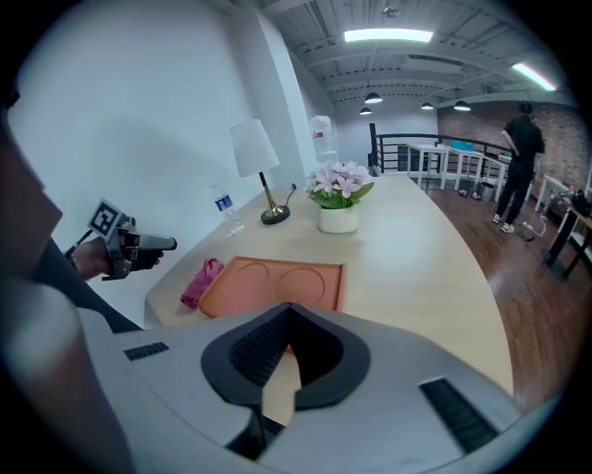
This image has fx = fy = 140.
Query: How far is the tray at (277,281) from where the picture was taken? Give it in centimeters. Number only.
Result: 23.4
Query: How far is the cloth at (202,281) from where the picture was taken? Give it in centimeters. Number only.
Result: 33.5
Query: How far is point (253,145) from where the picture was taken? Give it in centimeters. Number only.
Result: 40.9
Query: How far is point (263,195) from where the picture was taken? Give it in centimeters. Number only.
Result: 97.3
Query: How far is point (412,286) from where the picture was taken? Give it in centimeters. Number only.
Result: 21.7
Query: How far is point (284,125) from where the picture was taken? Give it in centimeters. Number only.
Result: 102.1
